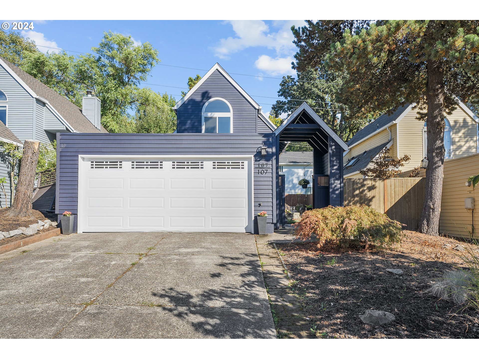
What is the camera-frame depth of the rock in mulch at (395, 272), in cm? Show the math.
Edge pixels: (386, 271), (402, 271)
Real size across the line of sight ≈ 27.3 cm
Apparent size = 402 − 386 = 16 px
Focal length ≈ 290 px
Distance = focal length × real size ÷ apparent size = 290 × 27.3 ÷ 16 = 494.8 cm
